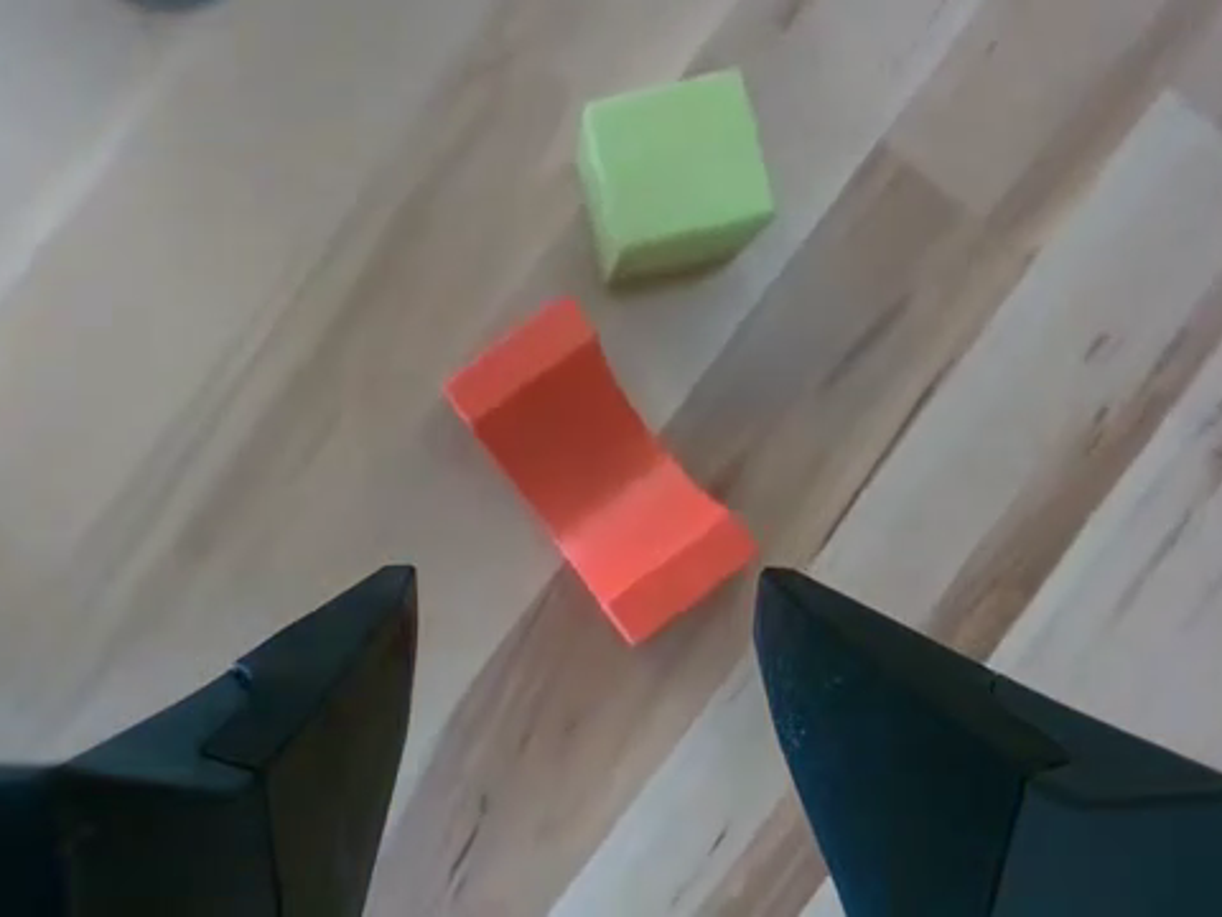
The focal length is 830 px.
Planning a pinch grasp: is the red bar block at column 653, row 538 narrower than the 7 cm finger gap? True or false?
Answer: True.
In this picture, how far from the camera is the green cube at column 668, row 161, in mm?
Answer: About 155 mm.
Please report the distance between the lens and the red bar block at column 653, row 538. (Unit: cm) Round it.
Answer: The depth is 16 cm.
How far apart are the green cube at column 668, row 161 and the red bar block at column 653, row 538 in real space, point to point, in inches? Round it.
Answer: Just about 3 in.
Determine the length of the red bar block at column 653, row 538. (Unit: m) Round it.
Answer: About 0.06 m, I think.
